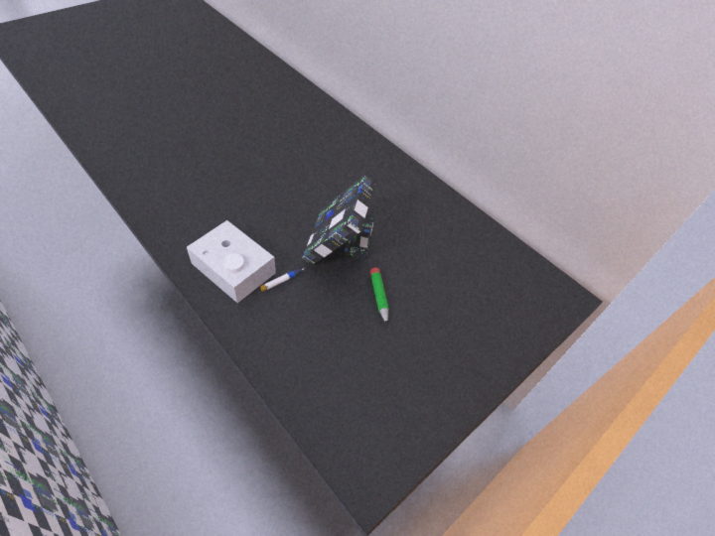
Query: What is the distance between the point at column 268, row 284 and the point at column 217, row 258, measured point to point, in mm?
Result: 100
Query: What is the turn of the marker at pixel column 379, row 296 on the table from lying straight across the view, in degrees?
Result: 81
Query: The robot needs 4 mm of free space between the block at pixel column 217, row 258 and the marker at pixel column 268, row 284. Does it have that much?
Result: yes
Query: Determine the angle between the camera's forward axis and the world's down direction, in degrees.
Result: 38
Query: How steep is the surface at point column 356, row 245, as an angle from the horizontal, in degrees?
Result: 90
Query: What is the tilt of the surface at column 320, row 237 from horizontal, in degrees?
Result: 56
